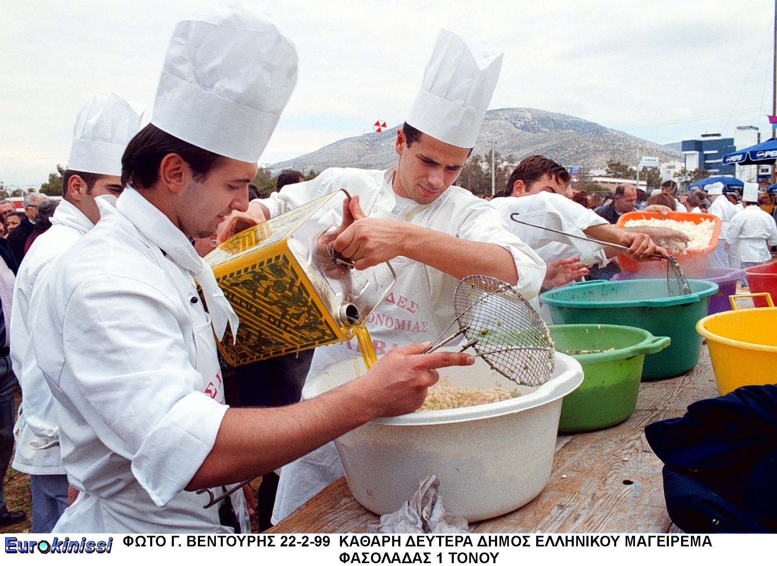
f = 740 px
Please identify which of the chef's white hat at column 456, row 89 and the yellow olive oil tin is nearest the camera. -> The yellow olive oil tin.
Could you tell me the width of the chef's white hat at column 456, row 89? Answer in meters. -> 0.19 m.
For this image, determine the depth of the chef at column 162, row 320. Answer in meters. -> 1.29 m.
